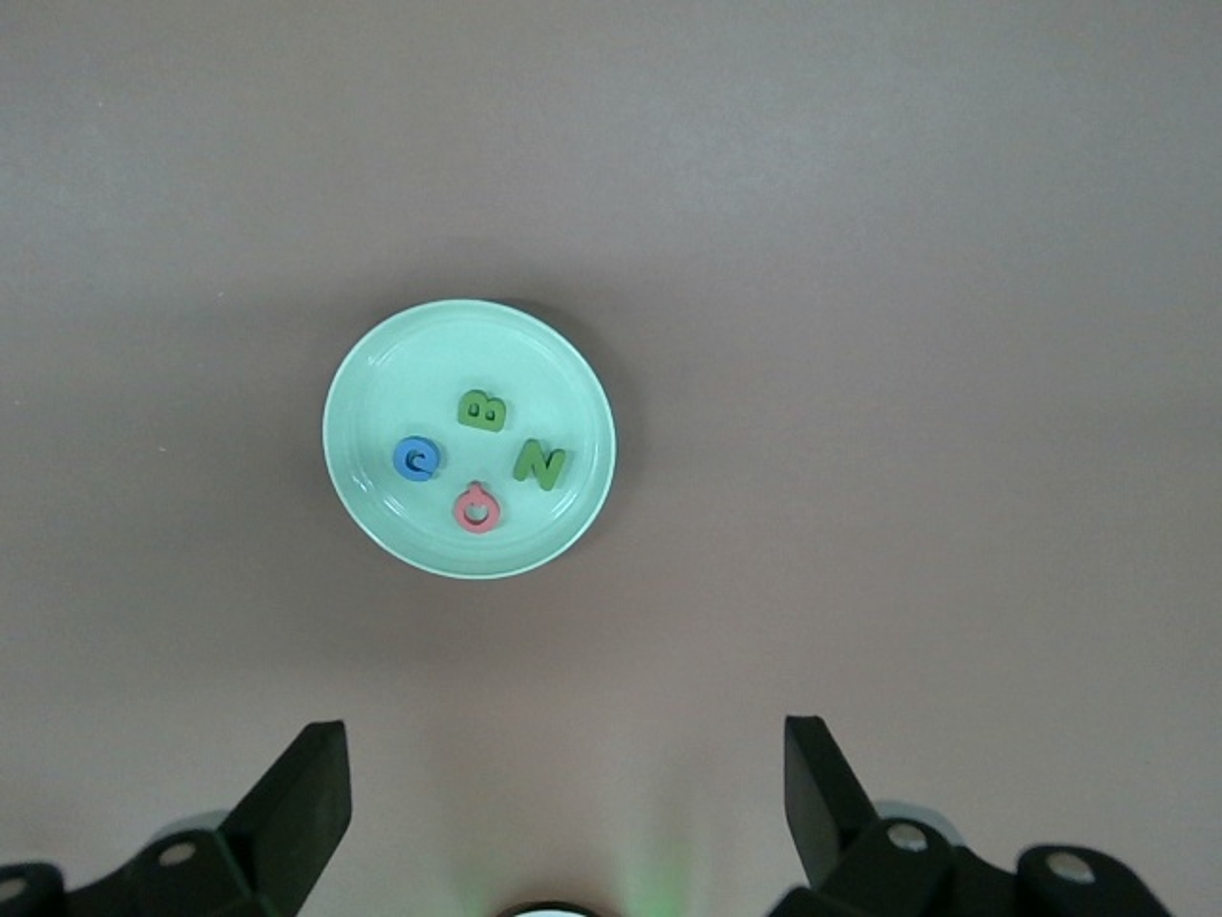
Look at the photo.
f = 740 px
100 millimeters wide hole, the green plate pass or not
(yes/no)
No
